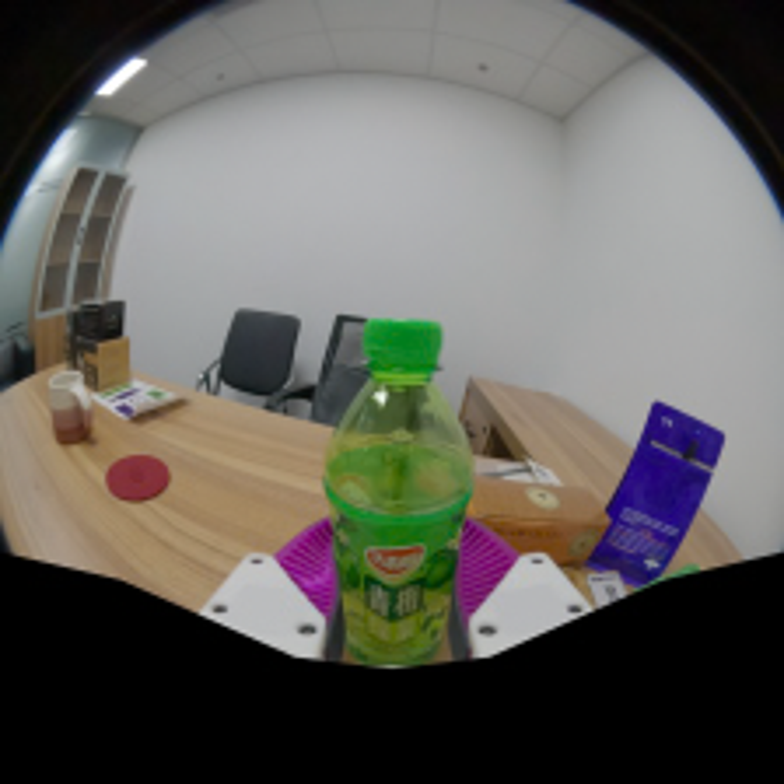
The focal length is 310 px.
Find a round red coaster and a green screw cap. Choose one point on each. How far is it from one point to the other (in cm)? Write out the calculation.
Round red coaster: pixel (141, 477), depth ≈ 23.2 cm
Green screw cap: pixel (404, 348), depth ≈ 9.2 cm
Difference in the image plane ≈ 29.6 cm
Depth difference = 23.2 - 9.2 = 14.0 cm
Straight-line distance = sqrt(difference in the image plane^2 + depth difference^2) = sqrt(29.6^2 + 14.0^2) = 32.7 cm
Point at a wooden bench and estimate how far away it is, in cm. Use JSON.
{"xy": [218, 463], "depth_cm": 31.7}
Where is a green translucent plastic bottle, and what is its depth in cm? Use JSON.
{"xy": [397, 491], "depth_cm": 8.7}
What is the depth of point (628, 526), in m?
0.226
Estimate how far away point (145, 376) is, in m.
0.492
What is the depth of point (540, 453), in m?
0.546
